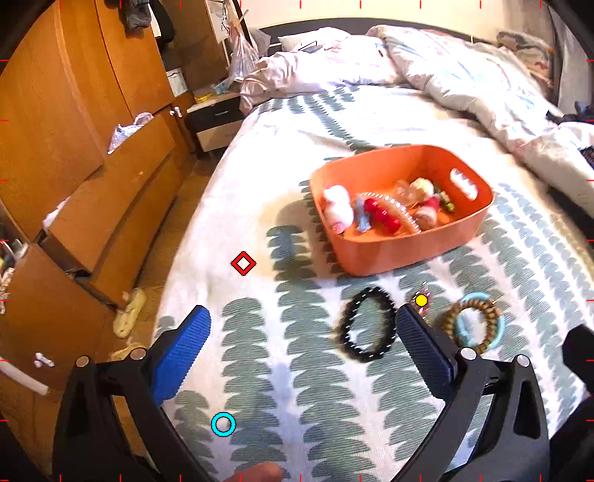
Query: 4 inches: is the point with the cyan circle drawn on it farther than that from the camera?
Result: Yes.
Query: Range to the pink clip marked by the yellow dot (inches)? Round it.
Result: The depth is 8 inches.
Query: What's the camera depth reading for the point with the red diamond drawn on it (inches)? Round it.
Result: 11 inches, roughly.
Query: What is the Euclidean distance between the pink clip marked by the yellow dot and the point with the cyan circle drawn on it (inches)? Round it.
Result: Approximately 9 inches.
